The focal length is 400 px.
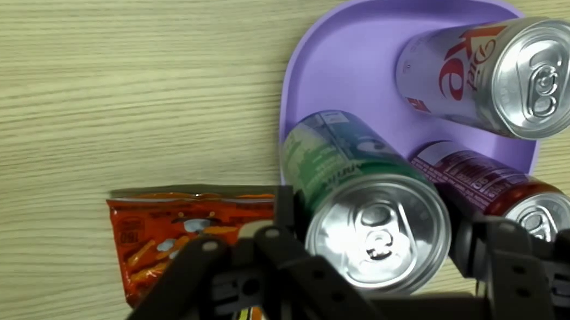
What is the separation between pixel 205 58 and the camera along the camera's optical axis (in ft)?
0.846

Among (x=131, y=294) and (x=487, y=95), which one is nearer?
(x=487, y=95)

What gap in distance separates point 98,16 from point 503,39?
22.3 centimetres

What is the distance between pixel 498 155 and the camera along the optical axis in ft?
0.992

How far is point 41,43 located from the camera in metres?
0.242

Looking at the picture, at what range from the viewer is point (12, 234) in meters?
0.272

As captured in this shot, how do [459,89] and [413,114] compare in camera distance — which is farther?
[413,114]

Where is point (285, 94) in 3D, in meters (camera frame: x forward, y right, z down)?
(0.242, 0.000, -0.040)

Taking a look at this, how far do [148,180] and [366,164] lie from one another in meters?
0.179

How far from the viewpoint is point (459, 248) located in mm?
140

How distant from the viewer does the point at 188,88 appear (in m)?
0.261

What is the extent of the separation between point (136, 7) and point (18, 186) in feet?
0.462

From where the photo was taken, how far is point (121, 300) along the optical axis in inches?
11.74

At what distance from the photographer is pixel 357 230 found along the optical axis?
0.476ft

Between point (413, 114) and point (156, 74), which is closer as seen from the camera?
point (156, 74)

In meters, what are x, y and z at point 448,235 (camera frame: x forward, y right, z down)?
(0.145, 0.060, 0.028)
